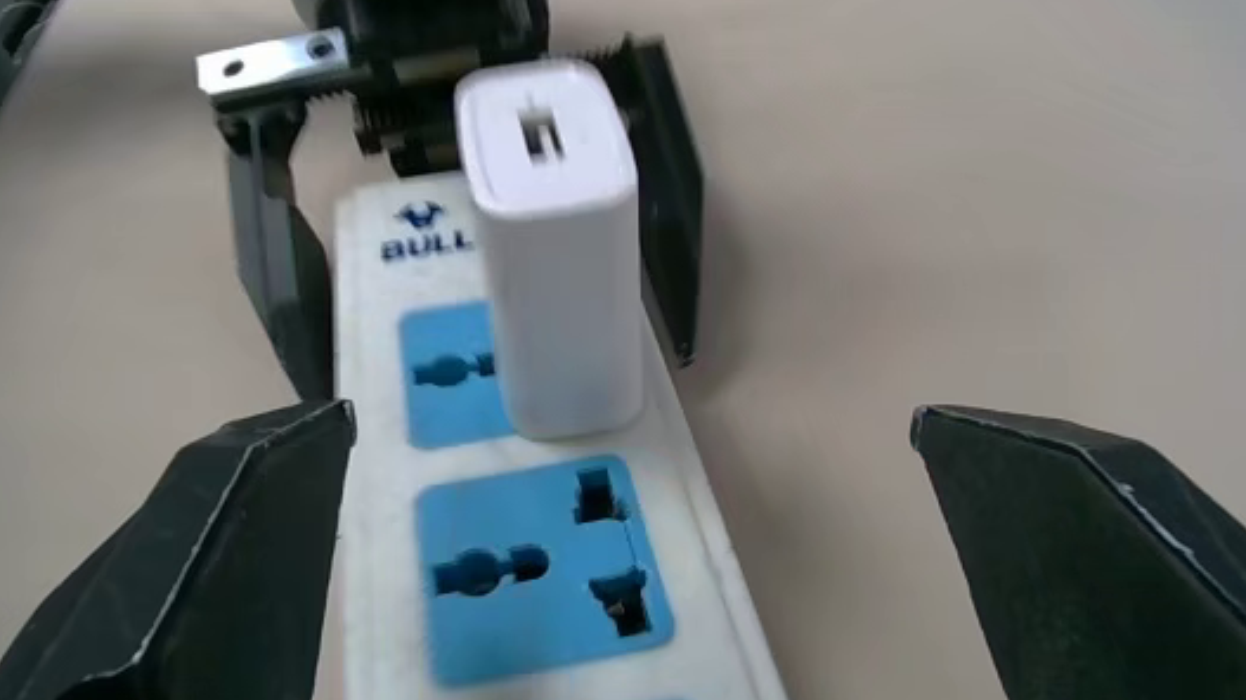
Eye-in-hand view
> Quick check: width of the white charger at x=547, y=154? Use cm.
around 2.3 cm
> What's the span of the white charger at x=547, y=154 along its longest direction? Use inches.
around 2.4 in
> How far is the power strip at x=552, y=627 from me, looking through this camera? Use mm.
around 131 mm
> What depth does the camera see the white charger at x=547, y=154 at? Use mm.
around 142 mm
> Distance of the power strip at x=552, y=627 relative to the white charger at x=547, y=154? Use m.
around 0.069 m
